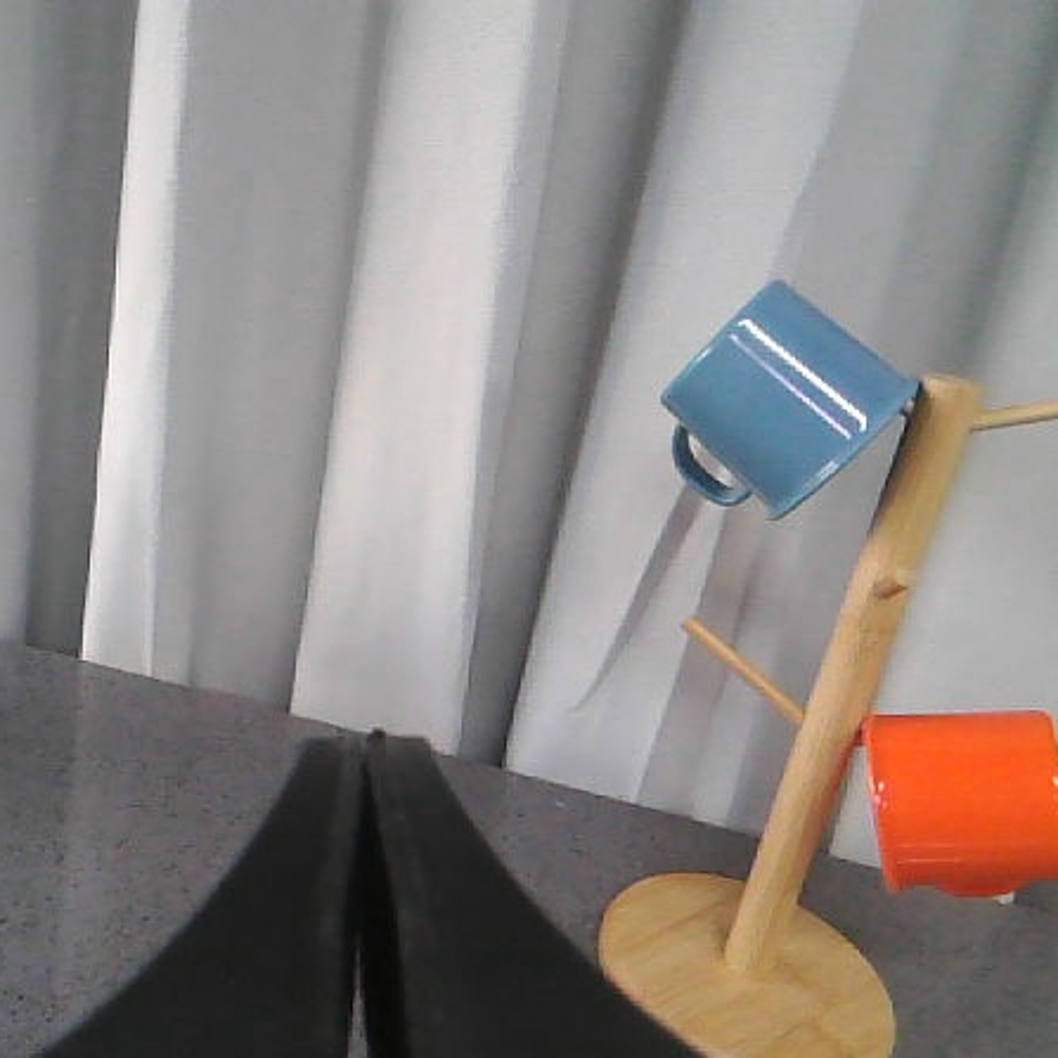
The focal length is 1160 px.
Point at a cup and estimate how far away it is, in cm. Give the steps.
Location: (784, 396)
Opposite edges: (709, 346), (838, 467)
Span in the image = sqrt((838 - 709)**2 + (467 - 346)**2) = 177 px
Physical span ~ 6.5 cm
Depth = focal length * physical span / span in the image = 1160 * 6.5 / 177 = 42.6 cm
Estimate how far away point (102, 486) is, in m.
0.674
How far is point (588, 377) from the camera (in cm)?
61.8
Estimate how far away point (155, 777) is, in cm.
62.0
